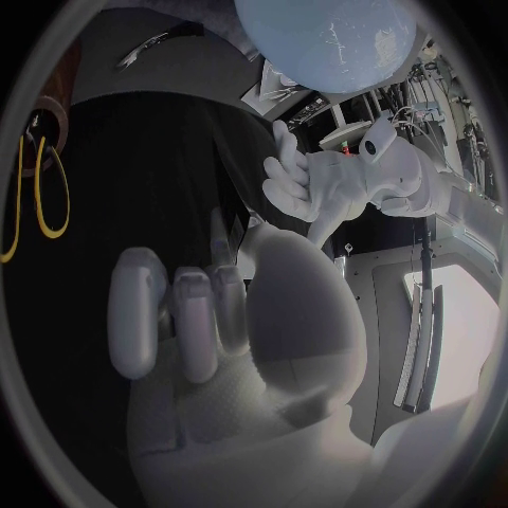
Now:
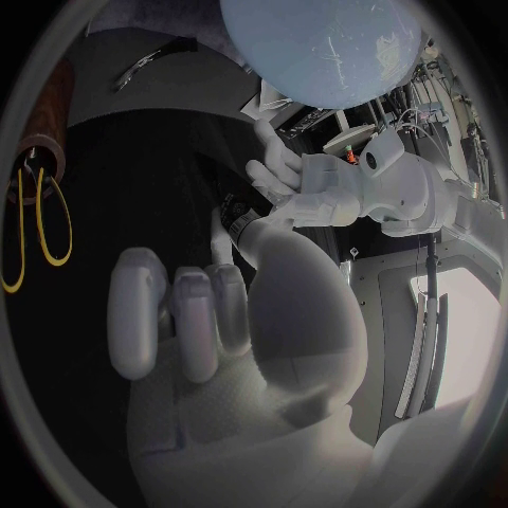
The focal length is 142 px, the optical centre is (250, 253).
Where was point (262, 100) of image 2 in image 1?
[263, 89]
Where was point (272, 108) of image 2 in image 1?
[272, 98]
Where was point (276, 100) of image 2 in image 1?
[276, 89]
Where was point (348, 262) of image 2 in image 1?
[343, 258]
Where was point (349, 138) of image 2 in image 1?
[346, 133]
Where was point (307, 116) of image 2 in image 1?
[305, 109]
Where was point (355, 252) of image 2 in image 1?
[349, 248]
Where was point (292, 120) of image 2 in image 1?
[291, 111]
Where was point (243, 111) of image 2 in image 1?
[244, 100]
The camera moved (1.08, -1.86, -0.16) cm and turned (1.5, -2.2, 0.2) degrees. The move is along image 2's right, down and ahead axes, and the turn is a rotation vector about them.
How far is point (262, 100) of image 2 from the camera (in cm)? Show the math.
Match in image 1: (263, 89)
Lens distortion: too large to triangulate
Estimated depth ≈ 28.3 cm
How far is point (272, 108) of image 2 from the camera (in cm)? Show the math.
Match in image 1: (272, 98)
Lens distortion: too large to triangulate
Estimated depth ≈ 33.1 cm
